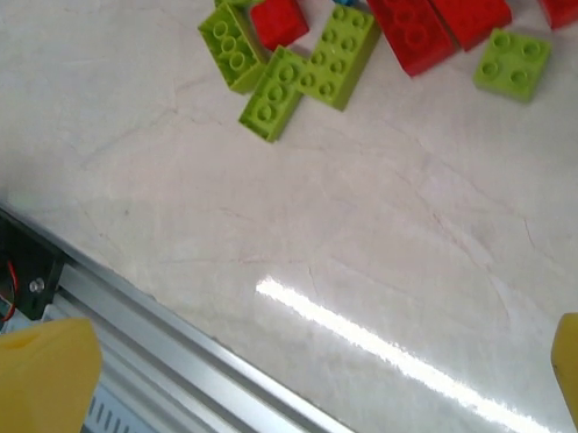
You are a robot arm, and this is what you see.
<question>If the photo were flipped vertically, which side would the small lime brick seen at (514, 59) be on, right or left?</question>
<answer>right</answer>
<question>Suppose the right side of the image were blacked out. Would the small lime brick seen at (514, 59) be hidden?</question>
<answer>yes</answer>
